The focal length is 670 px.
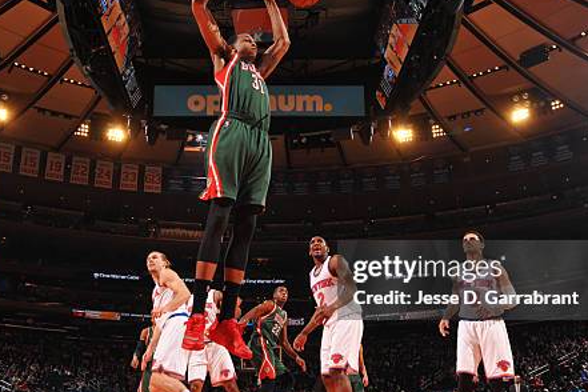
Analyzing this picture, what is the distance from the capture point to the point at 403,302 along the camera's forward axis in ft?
72.2

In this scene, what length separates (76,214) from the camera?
1137 inches

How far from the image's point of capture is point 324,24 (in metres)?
12.5

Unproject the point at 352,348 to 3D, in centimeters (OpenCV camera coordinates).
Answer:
(59, 153, 676)

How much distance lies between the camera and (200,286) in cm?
440

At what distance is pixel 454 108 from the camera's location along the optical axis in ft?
70.5

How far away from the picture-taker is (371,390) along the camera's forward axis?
2818cm

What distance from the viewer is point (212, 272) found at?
433 centimetres

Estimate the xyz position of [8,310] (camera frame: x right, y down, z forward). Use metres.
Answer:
(-12.63, 5.05, 29.07)

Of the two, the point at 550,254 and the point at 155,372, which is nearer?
the point at 155,372

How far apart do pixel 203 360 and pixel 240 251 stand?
5.45 m

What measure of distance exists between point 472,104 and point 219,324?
18.1m

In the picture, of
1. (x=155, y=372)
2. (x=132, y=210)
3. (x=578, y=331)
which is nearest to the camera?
(x=155, y=372)

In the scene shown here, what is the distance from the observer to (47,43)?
16.1 metres

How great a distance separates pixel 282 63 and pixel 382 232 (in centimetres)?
1666

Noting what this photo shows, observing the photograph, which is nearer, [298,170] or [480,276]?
[480,276]

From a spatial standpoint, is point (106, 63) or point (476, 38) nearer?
point (106, 63)

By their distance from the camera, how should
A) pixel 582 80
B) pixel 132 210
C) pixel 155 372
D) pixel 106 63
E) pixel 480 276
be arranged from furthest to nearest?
pixel 132 210
pixel 582 80
pixel 106 63
pixel 480 276
pixel 155 372

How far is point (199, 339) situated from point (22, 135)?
21.8 meters

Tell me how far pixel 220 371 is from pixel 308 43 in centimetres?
642

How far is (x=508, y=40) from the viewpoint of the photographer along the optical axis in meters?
16.2

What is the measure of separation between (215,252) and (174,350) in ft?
8.49

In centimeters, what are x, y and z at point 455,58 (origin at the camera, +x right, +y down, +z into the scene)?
(415, -356, 1739)
